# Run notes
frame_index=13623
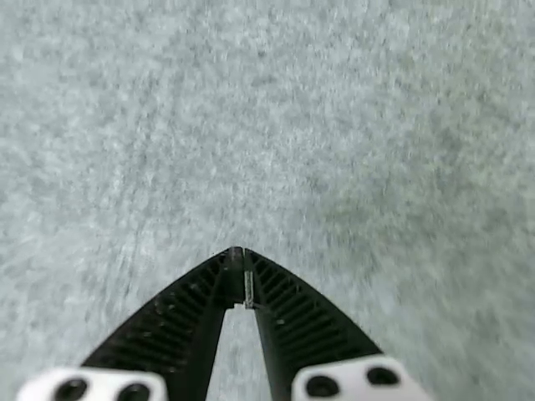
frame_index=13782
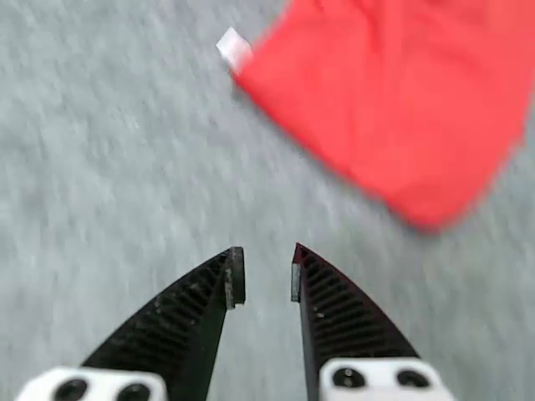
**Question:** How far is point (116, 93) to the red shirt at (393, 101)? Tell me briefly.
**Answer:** I'd say 15.4cm.

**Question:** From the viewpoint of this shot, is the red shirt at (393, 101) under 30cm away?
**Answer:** Yes.

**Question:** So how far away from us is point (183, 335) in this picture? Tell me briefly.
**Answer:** About 9.0cm from the camera.

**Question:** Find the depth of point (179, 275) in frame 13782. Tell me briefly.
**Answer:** It's about 20.9cm away.

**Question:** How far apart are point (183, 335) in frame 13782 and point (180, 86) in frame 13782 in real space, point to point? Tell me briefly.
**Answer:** ~16.0cm

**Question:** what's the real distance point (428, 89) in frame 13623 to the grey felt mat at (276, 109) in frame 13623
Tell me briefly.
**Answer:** My estimate is 8.1cm.

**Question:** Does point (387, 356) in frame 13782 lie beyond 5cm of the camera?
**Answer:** Yes.

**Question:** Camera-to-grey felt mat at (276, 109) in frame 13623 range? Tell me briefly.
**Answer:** Looks like 20.0cm.

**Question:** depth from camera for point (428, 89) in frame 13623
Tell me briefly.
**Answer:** I'd say 20.1cm.

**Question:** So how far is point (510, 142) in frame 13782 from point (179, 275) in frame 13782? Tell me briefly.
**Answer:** About 19.6cm apart.

